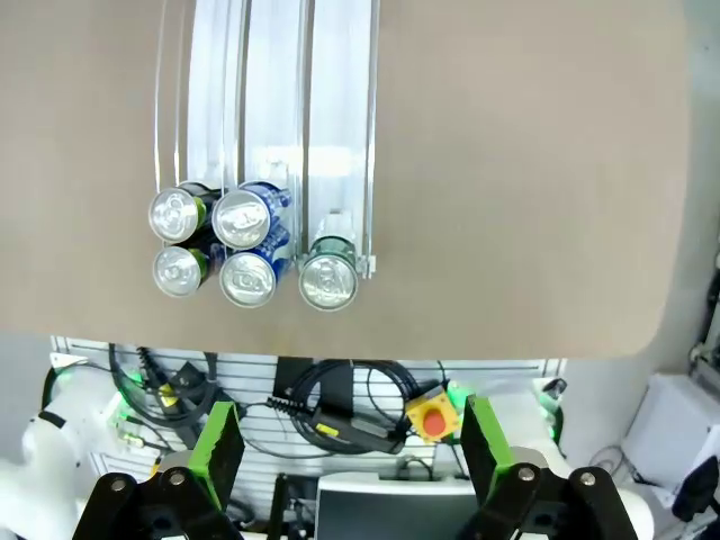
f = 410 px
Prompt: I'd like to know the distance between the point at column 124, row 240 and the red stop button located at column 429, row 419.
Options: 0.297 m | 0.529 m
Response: 0.529 m

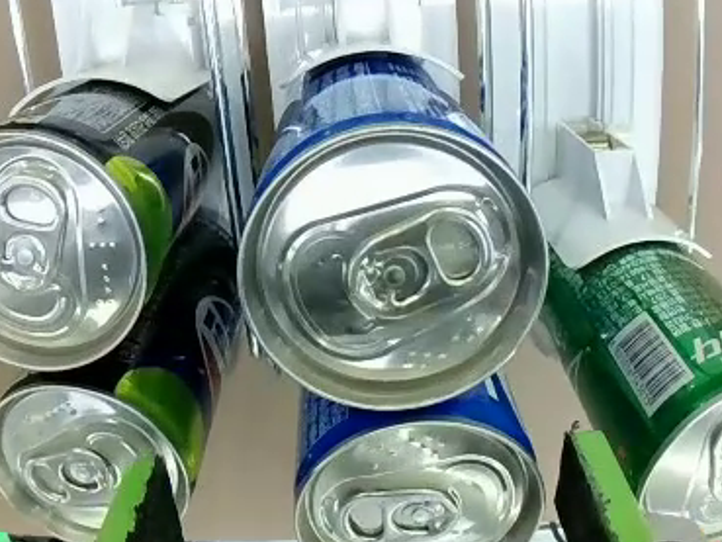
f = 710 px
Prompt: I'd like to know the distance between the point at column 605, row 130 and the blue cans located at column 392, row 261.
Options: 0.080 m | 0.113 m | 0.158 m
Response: 0.158 m

